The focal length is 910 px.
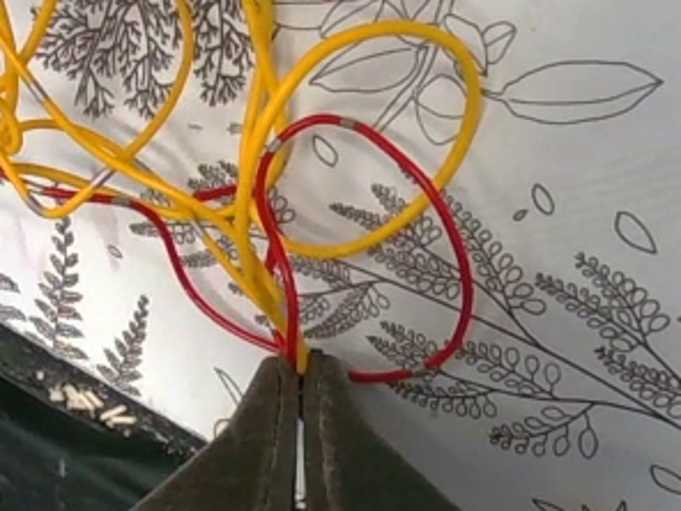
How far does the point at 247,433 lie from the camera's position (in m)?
0.105

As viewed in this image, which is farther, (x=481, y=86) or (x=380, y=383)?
(x=380, y=383)

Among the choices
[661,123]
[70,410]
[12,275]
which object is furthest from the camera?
[70,410]

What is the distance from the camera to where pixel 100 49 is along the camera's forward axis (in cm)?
15.5

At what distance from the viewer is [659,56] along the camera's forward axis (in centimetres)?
11.6

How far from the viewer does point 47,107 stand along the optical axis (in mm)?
162

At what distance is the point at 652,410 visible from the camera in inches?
5.08

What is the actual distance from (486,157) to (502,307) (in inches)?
0.88

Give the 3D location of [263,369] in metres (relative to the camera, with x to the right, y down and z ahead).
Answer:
(-0.012, 0.017, 0.136)

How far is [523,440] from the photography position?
0.457ft

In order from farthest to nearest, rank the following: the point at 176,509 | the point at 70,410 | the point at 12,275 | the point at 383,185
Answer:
the point at 70,410 > the point at 12,275 > the point at 383,185 > the point at 176,509

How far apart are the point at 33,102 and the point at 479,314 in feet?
0.296

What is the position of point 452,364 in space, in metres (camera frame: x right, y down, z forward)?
(0.017, 0.017, 0.141)

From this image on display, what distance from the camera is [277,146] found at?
5.62 inches

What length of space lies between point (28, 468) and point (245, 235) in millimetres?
94

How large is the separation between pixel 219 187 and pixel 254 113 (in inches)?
0.60

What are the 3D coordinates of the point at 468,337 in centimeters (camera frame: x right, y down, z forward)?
(1.9, 1.2, 13.9)

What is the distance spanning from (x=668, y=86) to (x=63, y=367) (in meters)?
0.145

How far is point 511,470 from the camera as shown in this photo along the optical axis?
14.2cm

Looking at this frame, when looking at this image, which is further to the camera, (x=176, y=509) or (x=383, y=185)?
(x=383, y=185)

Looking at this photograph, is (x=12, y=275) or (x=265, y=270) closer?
(x=265, y=270)

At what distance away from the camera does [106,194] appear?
162 mm

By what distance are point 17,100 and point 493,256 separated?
3.63 inches
